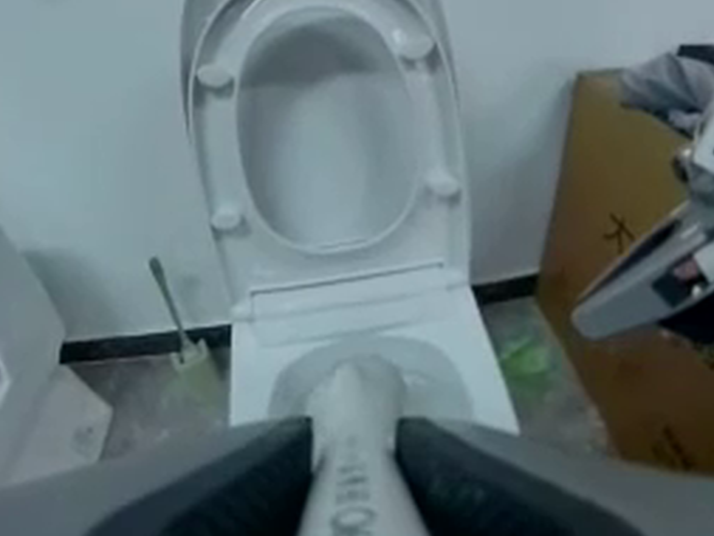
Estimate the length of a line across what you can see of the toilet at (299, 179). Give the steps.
Physical span ~ 36.2 cm
Opposite edges: (202, 194), (464, 155)
Span in the image = sqrt((464 - 202)**2 + (194 - 155)**2) = 265 px
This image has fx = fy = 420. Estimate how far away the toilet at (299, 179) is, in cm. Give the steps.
Distance from the camera = focal length * physical span / span in the image = 420 * 36.2 / 265 = 57.4 cm
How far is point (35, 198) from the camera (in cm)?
83.6
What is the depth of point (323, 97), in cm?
58.0
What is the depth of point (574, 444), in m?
0.797
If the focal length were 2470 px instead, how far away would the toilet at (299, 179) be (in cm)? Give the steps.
Distance from the camera = focal length * physical span / span in the image = 2470 * 36.2 / 265 = 337.4 cm
